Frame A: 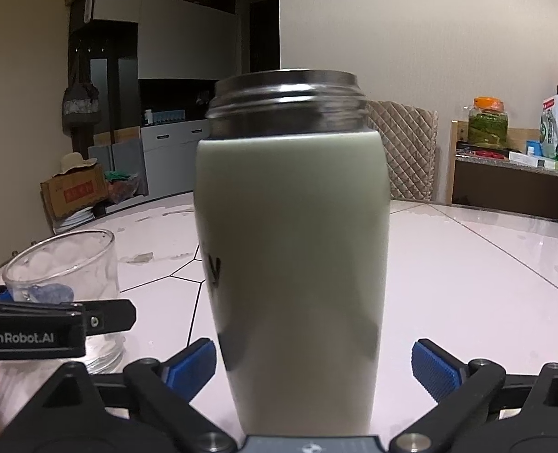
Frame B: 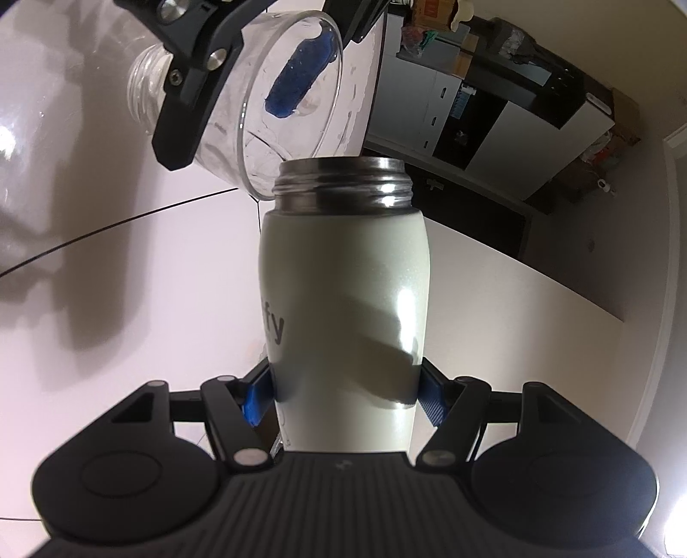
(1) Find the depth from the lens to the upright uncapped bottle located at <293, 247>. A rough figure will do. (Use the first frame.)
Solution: 9 centimetres
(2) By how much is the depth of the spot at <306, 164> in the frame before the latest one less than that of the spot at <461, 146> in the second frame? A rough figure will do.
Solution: 257 centimetres
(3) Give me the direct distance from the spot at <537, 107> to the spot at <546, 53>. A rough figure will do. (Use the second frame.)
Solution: 45 centimetres
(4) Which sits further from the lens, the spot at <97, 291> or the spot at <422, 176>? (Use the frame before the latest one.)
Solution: The spot at <422, 176>
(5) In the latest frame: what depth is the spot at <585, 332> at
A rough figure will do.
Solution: 138 centimetres
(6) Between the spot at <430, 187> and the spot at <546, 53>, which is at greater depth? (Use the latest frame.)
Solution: The spot at <430, 187>
